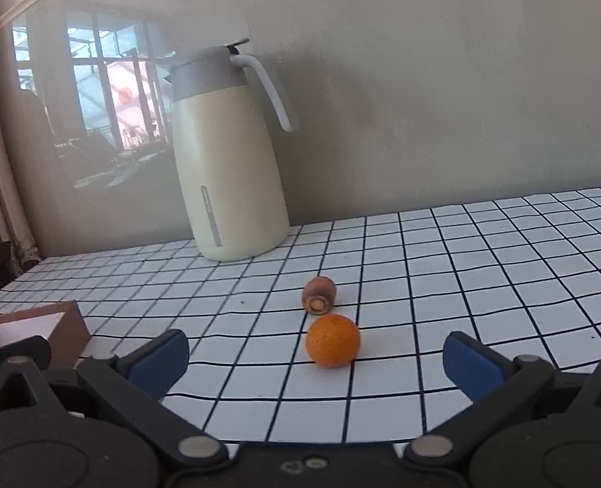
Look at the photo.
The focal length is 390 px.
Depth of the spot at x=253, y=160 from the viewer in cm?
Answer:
roughly 48 centimeters
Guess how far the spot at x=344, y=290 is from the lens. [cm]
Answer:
roughly 38 centimeters
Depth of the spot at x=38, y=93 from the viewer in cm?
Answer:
roughly 63 centimeters
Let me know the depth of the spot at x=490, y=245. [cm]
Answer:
roughly 40 centimeters
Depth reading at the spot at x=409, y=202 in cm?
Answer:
roughly 57 centimeters
